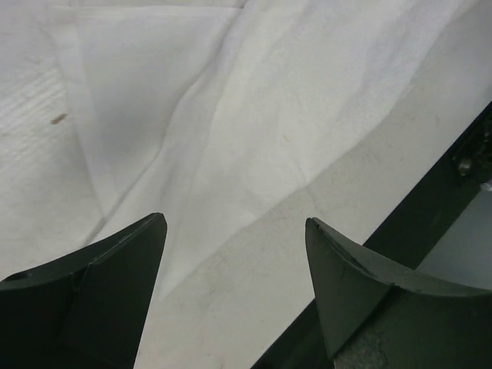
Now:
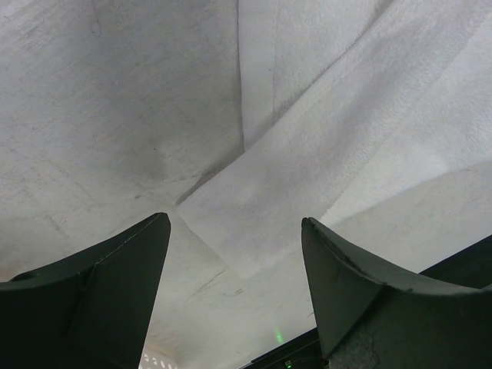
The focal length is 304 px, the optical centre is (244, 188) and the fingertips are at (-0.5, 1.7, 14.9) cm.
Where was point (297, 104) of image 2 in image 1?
[135, 188]
